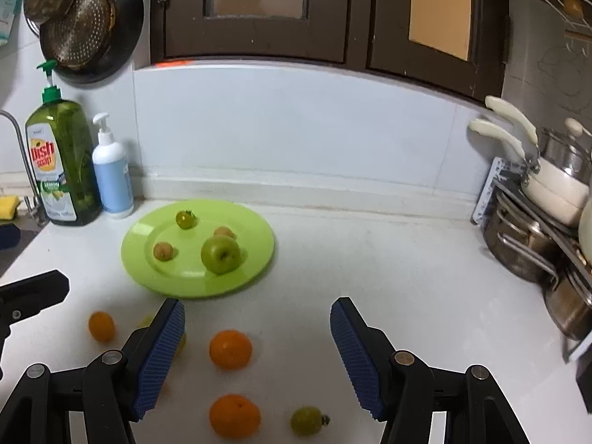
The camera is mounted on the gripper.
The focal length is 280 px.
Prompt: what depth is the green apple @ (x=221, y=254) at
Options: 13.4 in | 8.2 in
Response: 13.4 in

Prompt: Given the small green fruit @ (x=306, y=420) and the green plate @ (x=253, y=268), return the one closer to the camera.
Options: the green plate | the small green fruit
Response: the small green fruit

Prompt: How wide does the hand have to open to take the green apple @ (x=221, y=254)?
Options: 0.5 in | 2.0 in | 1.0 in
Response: 2.0 in

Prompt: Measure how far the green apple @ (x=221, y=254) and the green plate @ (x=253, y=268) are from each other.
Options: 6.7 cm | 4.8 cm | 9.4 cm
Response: 4.8 cm

